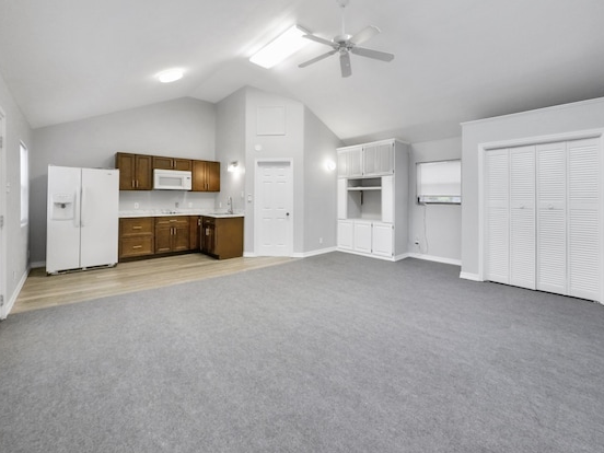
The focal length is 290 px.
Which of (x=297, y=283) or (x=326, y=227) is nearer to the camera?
(x=297, y=283)

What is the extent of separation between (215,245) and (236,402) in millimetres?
4405

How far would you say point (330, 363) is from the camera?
2192 mm

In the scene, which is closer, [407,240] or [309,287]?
[309,287]

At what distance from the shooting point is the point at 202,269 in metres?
5.09

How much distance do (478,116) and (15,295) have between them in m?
6.99

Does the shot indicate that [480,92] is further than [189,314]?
Yes

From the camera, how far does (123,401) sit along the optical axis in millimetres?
1765

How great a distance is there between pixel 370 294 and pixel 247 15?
370 cm

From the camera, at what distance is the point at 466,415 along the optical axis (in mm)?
1681

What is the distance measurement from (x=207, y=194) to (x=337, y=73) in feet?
13.8

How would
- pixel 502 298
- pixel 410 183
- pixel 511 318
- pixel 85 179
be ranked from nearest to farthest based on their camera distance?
1. pixel 511 318
2. pixel 502 298
3. pixel 85 179
4. pixel 410 183

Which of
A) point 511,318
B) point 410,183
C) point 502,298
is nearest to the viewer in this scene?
point 511,318

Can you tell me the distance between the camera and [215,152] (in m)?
7.32

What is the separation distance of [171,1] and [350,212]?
17.0ft

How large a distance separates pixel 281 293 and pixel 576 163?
161 inches

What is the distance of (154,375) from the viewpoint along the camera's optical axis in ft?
6.63

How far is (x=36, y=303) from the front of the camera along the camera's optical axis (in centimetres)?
336

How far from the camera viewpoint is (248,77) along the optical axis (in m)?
5.70

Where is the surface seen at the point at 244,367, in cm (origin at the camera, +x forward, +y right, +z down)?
(214, -42, 102)

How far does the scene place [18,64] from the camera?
8.63 ft

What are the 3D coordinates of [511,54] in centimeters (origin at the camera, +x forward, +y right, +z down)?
(357, 261, -215)

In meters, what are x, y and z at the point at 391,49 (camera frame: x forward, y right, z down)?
(4.02, 1.25, -2.49)
